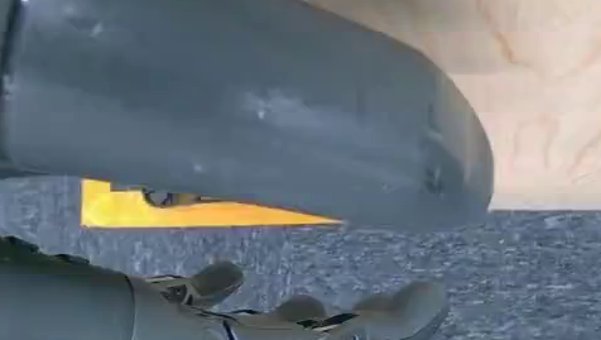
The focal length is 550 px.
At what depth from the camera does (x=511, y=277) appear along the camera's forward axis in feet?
2.307

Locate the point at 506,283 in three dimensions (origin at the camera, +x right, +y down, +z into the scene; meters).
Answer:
(0.266, 0.146, 0.704)

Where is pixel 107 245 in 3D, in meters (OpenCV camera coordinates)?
(-0.324, 0.128, 0.925)

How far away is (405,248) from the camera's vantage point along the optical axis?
751mm

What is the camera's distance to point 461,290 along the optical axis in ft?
2.371

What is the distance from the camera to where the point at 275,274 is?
0.813 meters

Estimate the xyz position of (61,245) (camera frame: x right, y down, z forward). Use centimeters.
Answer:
(-41.9, 13.3, 96.0)

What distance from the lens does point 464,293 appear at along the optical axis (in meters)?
0.722

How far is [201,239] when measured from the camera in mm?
860

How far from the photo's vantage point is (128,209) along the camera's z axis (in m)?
0.873

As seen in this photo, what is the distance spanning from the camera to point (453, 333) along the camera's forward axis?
72.2 centimetres

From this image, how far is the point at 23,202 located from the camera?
99.9cm
